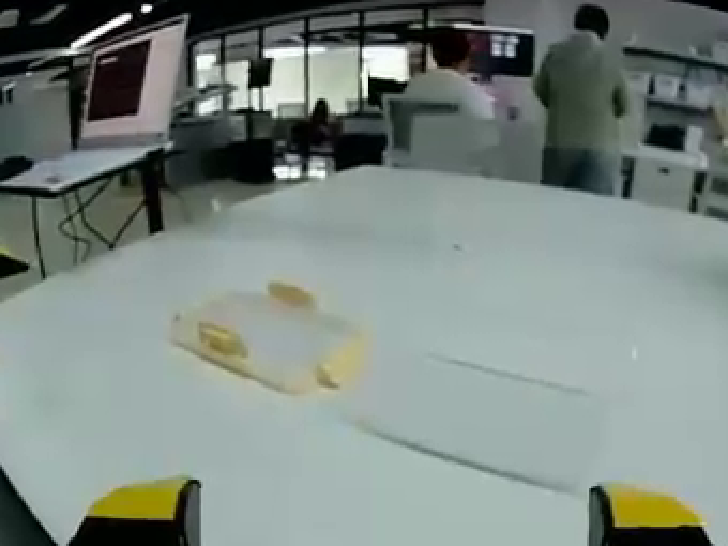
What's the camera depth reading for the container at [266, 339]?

40 cm.

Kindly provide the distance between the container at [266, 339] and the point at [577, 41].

That's roughly 251 cm.

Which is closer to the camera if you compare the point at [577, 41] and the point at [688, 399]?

The point at [688, 399], I think.

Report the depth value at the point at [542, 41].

The camera is 501 cm from the point at [542, 41].

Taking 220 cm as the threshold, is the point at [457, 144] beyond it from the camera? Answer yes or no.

no

